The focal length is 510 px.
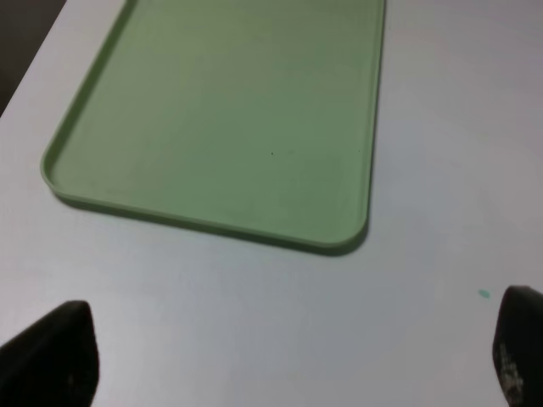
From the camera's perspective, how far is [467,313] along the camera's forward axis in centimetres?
37.3

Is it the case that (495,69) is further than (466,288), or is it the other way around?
(495,69)

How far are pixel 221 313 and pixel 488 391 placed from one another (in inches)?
7.25

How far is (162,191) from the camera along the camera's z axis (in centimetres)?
41.1

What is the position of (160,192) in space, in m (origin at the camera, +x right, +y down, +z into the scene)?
(-0.087, -0.006, 0.410)

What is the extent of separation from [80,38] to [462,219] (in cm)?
39.1

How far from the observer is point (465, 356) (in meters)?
0.355

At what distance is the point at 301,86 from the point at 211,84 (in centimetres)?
8.4

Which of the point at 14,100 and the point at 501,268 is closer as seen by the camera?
the point at 501,268

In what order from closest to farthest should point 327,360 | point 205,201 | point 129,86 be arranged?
point 327,360 < point 205,201 < point 129,86

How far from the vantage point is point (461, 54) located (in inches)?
20.87

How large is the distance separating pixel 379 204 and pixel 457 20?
268 mm

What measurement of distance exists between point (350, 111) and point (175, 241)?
0.201 m

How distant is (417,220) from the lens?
414 mm

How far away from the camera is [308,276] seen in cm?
38.0

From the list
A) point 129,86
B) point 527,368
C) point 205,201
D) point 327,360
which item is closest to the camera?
point 527,368

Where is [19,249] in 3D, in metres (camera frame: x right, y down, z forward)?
(-0.182, 0.036, 0.378)

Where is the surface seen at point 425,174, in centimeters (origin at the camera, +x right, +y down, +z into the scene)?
(13.2, -2.2, 44.1)

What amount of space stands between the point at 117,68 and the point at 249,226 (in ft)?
0.690

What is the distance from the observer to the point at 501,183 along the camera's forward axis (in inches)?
17.34

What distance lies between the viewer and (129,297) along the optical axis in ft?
1.190

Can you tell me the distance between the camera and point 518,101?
1.633ft

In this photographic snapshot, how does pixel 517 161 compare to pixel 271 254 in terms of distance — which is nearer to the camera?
pixel 271 254
